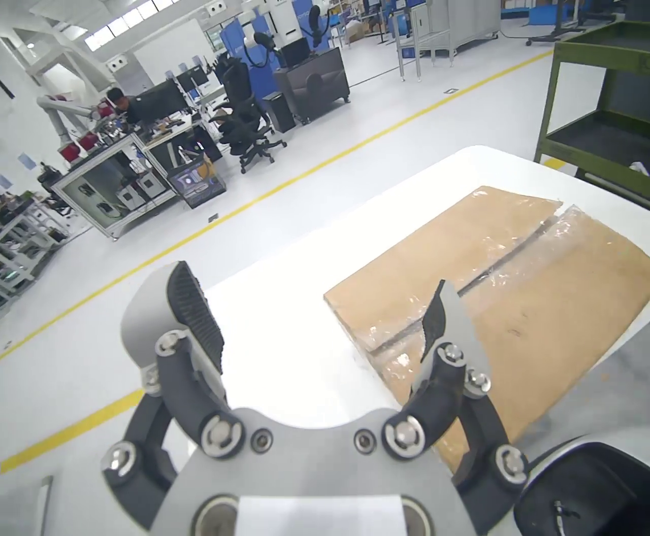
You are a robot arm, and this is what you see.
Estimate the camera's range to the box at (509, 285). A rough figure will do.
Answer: 0.3 meters
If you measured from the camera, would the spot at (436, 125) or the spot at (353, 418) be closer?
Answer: The spot at (353, 418)
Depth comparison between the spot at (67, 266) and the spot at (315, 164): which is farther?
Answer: The spot at (67, 266)
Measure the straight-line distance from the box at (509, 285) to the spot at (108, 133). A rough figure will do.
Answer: 4.1 meters
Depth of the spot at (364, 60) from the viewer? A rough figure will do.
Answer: 4.7 meters
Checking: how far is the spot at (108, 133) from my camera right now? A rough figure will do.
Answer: 2.8 meters
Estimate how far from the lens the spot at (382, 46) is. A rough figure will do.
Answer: 5.1 meters
